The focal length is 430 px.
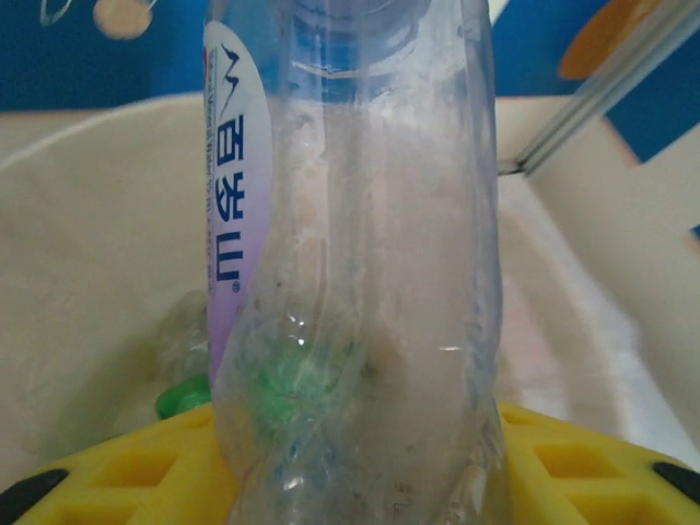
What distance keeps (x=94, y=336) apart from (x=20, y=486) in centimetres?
20.0

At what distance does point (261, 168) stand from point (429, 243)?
0.03 m

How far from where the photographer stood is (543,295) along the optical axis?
0.21m

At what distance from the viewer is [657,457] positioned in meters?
0.07

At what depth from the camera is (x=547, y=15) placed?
0.47m

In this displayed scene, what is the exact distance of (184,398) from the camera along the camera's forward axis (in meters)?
0.25

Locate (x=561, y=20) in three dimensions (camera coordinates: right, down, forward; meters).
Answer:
(0.239, -0.274, 0.483)

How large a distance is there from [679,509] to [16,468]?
0.733 ft

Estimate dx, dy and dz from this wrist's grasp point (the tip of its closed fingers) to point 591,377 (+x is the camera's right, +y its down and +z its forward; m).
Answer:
(0.104, 0.016, 0.094)

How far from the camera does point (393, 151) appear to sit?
75 millimetres

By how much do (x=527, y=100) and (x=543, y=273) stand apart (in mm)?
494

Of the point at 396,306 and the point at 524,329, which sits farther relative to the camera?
the point at 524,329

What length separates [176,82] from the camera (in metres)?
0.37

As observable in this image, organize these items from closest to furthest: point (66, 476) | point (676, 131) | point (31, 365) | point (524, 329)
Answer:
point (66, 476) → point (31, 365) → point (524, 329) → point (676, 131)

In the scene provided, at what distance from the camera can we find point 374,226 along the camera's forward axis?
73mm

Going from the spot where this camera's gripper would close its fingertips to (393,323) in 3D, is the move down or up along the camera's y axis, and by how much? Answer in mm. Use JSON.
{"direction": "up", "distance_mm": 25}

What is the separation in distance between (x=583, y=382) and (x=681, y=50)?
58.0cm

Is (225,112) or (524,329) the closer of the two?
(225,112)

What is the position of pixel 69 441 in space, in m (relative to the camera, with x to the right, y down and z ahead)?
(-0.148, 0.094, 0.224)

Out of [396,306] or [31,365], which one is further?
[31,365]

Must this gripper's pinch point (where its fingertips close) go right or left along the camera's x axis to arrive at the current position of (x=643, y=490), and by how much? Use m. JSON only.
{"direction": "right", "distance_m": 0.038}

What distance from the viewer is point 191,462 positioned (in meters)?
0.07

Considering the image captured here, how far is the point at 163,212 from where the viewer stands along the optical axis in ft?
0.73

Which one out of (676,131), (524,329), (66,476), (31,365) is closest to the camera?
(66,476)

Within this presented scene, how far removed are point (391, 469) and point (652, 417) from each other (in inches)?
26.19

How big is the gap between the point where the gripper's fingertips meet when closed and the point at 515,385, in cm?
16.1

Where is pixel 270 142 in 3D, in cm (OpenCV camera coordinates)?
(-1.4, -2.0, 7.4)
